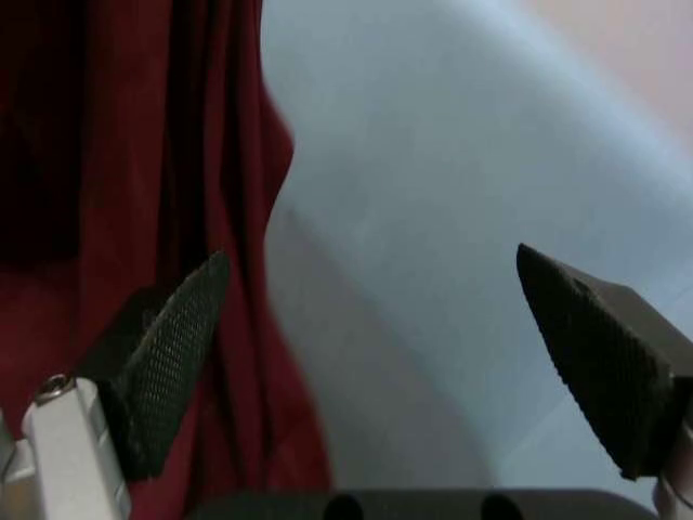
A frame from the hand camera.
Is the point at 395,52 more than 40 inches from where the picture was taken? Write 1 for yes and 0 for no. 0
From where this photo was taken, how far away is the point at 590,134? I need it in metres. Looks like 0.41 metres.
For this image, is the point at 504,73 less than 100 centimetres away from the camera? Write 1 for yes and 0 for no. 1
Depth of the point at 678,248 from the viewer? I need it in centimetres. I'd estimate 38 centimetres.
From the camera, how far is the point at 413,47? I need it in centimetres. Depth: 49 centimetres.
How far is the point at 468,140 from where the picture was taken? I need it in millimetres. Maybe 470 millimetres.
